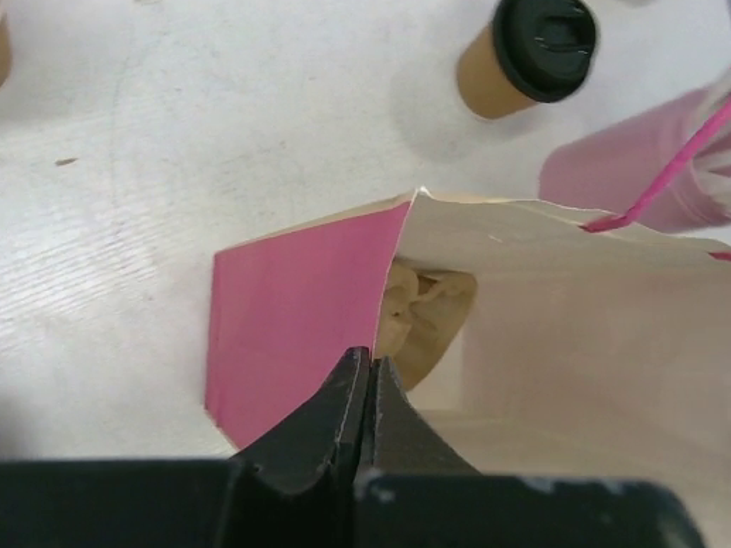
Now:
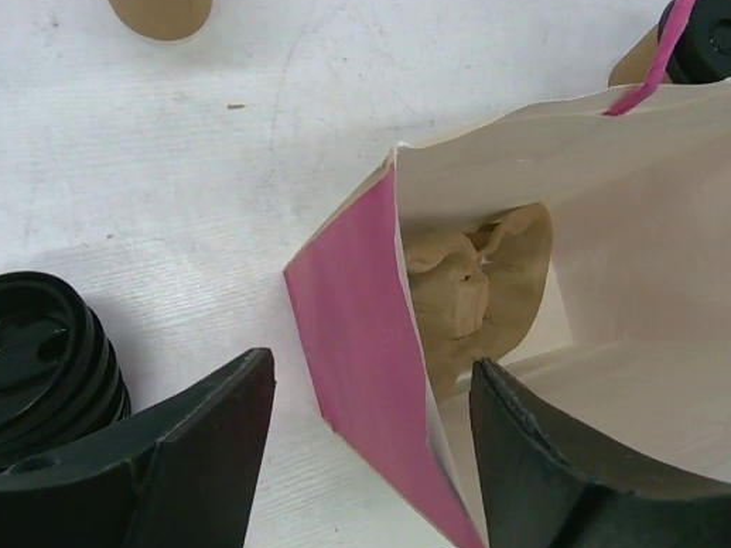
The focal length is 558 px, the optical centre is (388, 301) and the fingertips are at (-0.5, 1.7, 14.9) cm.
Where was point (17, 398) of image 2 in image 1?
out of view
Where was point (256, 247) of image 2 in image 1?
[119, 309]
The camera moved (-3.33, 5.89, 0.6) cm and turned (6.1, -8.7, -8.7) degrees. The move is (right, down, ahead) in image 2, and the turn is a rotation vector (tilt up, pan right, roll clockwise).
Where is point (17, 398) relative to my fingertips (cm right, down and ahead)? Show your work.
In image 1: out of view, so can't triangulate
Depth by eye ≈ 26.0 cm
Right of the camera ≈ -17.5 cm
Down from the camera ≈ 4.6 cm
From the fingertips = (right, down, depth) − fingertips = (-17.5, 4.6, 26.0) − (-0.5, 1.7, 14.9) = (-17.0, 2.9, 11.1) cm
Between the fingers? no
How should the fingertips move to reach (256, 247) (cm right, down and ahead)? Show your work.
In image 1: (119, 309)
Lens distortion: small
With the camera's turn undone = (119, 309) rotated by (-6.1, 8.7, 8.7) degrees = (213, 334)
Shift in y = 334 − 247 = 87 px
Pixels from centre = 334 − 301 = 33 px
Depth = (focal length × move down − pixels from centre × move ahead) ÷ shift = (558 × 5.89 − 33 × 0.6) ÷ 87 = (3286.62 − 19.8) ÷ 87 = 3266.82 ÷ 87 = 37.5 cm
Right of the camera = (x − centre x) × depth ÷ focal length = (256 − 388) × 37.5 ÷ 558 = -8.9 cm
Down from the camera = (y − centre y) × depth ÷ focal length = (247 − 301) × 37.5 ÷ 558 = -3.6 cm
From the fingertips = (right, down, depth) − fingertips = (-8.9, -3.6, 37.5) − (-0.5, 1.7, 14.9) = (-8.4, -5.3, 22.6) cm
Between the fingers? no
